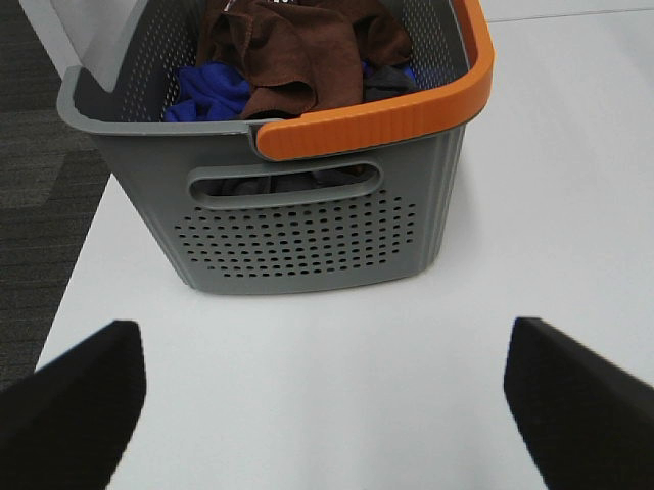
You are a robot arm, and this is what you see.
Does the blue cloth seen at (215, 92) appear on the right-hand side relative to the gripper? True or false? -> false
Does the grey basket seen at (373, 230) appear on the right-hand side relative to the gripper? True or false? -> true
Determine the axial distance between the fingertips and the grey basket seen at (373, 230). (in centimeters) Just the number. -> 23.3
